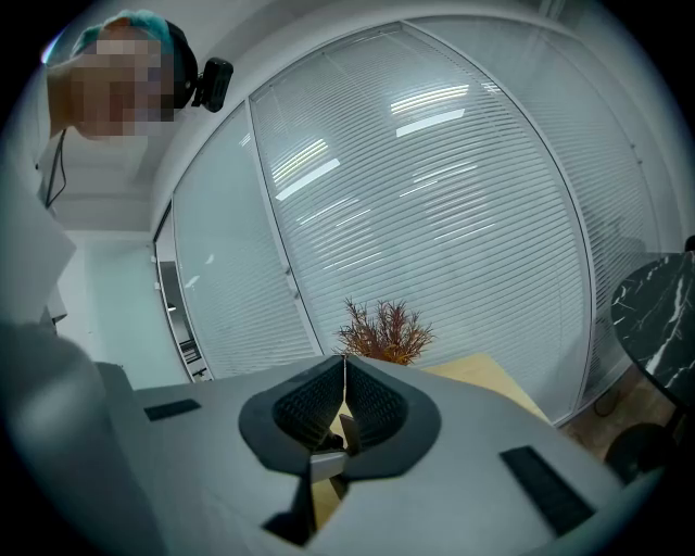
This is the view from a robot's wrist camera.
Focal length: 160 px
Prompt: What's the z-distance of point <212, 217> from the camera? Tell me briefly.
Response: Point <212, 217> has a depth from the camera of 29.7 in.

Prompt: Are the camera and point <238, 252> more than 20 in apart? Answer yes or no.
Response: Yes

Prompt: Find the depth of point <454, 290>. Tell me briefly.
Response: The camera's distance to point <454, 290> comes out to 17.5 in.

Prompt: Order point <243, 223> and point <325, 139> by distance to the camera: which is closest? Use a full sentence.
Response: Between point <243, 223> and point <325, 139>, the lens is nearest to point <325, 139>.

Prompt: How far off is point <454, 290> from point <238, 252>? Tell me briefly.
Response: Straight-line distance, point <238, 252> to point <454, 290>: 35.3 in.

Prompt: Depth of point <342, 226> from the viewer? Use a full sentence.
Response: From where the picture was taken, point <342, 226> is about 21.1 in away.

